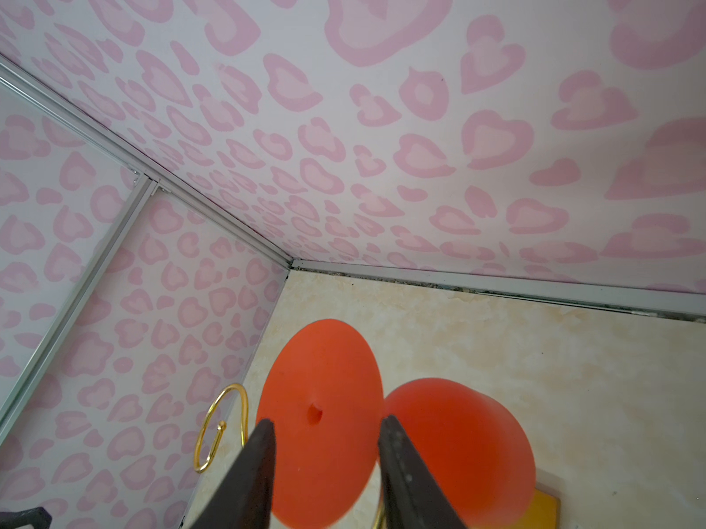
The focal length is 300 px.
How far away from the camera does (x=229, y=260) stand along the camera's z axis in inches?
29.91

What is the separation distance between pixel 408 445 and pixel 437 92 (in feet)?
0.830

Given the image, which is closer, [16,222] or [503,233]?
[503,233]

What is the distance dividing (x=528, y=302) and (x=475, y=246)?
3.80 inches

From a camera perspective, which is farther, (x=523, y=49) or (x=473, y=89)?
(x=473, y=89)

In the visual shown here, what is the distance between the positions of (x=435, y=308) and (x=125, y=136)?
65.6 cm

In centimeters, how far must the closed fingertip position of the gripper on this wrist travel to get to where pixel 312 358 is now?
3.6

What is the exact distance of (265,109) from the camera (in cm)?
34.3

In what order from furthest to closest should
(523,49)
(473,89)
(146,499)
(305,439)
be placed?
(146,499) > (473,89) > (523,49) > (305,439)

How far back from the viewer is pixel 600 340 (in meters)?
0.361

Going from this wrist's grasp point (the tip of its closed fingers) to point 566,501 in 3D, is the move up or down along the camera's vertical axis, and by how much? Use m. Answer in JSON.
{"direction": "down", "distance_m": 0.171}

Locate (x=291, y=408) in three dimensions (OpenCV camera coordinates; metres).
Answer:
(-0.026, 0.056, 0.120)

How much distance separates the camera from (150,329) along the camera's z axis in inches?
25.16

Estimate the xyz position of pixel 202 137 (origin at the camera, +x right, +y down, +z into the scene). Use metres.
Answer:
(-0.242, -0.190, 0.451)

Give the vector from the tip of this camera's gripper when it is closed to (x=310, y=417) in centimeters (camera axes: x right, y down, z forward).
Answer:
(-0.6, 0.6, 2.3)

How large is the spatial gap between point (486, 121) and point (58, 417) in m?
0.847

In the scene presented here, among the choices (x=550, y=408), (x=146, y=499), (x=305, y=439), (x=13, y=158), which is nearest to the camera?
(x=305, y=439)

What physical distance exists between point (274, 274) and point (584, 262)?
2.298ft

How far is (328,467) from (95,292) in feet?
2.280

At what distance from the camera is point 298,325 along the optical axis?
27.14 inches

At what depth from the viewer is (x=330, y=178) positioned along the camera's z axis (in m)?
0.418

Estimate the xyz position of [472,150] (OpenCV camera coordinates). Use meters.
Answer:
(0.110, -0.100, 0.291)

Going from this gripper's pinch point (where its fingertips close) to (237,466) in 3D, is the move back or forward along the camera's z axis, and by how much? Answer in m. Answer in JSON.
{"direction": "back", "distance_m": 0.023}

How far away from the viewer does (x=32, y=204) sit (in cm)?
48.6

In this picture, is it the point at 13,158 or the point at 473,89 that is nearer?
the point at 473,89

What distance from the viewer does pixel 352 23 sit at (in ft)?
0.747

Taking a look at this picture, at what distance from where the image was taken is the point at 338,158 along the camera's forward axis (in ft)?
1.232
